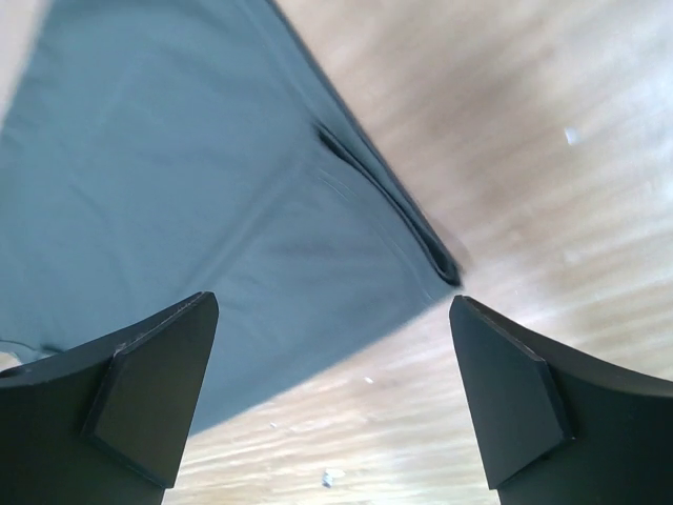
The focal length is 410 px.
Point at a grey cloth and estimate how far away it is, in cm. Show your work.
Position in the image: (183, 157)
Opposite edges: (41, 35), (284, 389)
Apparent span = √((284 − 41)² + (389 − 35)²) = 429 px
True span ≈ 32.7 cm
Distance = focal length × true span / apparent span = 410 × 32.7 / 429 = 31.3 cm
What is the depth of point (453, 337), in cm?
14.5
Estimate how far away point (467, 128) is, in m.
0.194
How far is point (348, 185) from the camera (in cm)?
23.3
